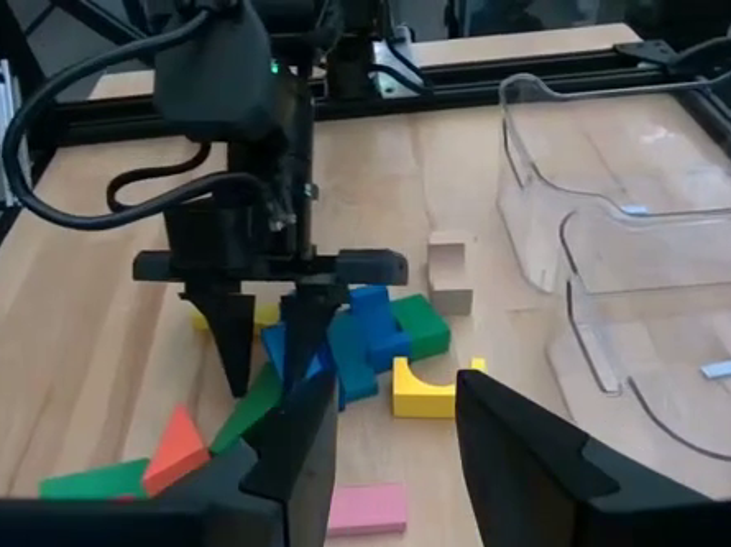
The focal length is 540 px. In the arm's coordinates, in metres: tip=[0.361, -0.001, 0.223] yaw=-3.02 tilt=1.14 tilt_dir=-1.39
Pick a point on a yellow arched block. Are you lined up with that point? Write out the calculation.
Yellow arched block: pixel (426, 401)
Where the gripper would land, going straight down: below the image
Gap right in the image ≈ 0.013 m
Gap up in the image ≈ 0.130 m
Image right, in the arm's axes = (cos(yaw), sin(yaw)) = (cos(-3.02), sin(-3.02)) = (-0.993, -0.121)
Image up, in the arm's axes = (-sin(yaw), cos(yaw)) = (0.121, -0.993)
Move = gap right * image right + gap up * image up = 0.013 * (-0.993, -0.121) + 0.130 * (0.121, -0.993) = (0.003, -0.131) m
Goal = tip + move = (0.361, -0.001) + (0.003, -0.131) = (0.364, -0.132) m
Distance to move = sqrt(0.003^2 + (-0.131)^2) = 0.131 m
Lined up (within 0.02 m)? 0.131 >= 0.02, so no
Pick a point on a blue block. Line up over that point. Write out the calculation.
Blue block: pixel (355, 375)
Where the gripper would land, going straight down: below the image
Gap right in the image ≈ -0.033 m
Gap up in the image ≈ 0.158 m
Image right, in the arm's axes = (cos(yaw), sin(yaw)) = (cos(-3.02), sin(-3.02)) = (-0.993, -0.121)
Image up, in the arm's axes = (-sin(yaw), cos(yaw)) = (0.121, -0.993)
Move = gap right * image right + gap up * image up = -0.033 * (-0.993, -0.121) + 0.158 * (0.121, -0.993) = (0.052, -0.153) m
Goal = tip + move = (0.361, -0.001) + (0.052, -0.153) = (0.413, -0.154) m
Distance to move = sqrt(0.052^2 + (-0.153)^2) = 0.162 m
Lined up already (within 0.02 m)? 0.162 >= 0.02, so no
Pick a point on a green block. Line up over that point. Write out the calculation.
Green block: pixel (418, 319)
Where the gripper would land, going straight down: below the image
Gap right in the image ≈ 0.013 m
Gap up in the image ≈ 0.199 m
Image right, in the arm's axes = (cos(yaw), sin(yaw)) = (cos(-3.02), sin(-3.02)) = (-0.993, -0.121)
Image up, in the arm's axes = (-sin(yaw), cos(yaw)) = (0.121, -0.993)
Move = gap right * image right + gap up * image up = 0.013 * (-0.993, -0.121) + 0.199 * (0.121, -0.993) = (0.011, -0.199) m
Goal = tip + move = (0.361, -0.001) + (0.011, -0.199) = (0.372, -0.200) m
Distance to move = sqrt(0.011^2 + (-0.199)^2) = 0.199 m
Lined up already (within 0.02 m)? 0.199 >= 0.02, so no
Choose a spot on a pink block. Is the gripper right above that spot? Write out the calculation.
Pink block: pixel (367, 510)
Where the gripper would land, going straight down: below the image
Gap right in the image ≈ -0.028 m
Gap up in the image ≈ 0.067 m
Image right, in the arm's axes = (cos(yaw), sin(yaw)) = (cos(-3.02), sin(-3.02)) = (-0.993, -0.121)
Image up, in the arm's axes = (-sin(yaw), cos(yaw)) = (0.121, -0.993)
Move = gap right * image right + gap up * image up = -0.028 * (-0.993, -0.121) + 0.067 * (0.121, -0.993) = (0.036, -0.063) m
Goal = tip + move = (0.361, -0.001) + (0.036, -0.063) = (0.397, -0.064) m
Distance to move = sqrt(0.036^2 + (-0.063)^2) = 0.073 m
Lined up (within 0.02 m)? 0.073 >= 0.02, so no
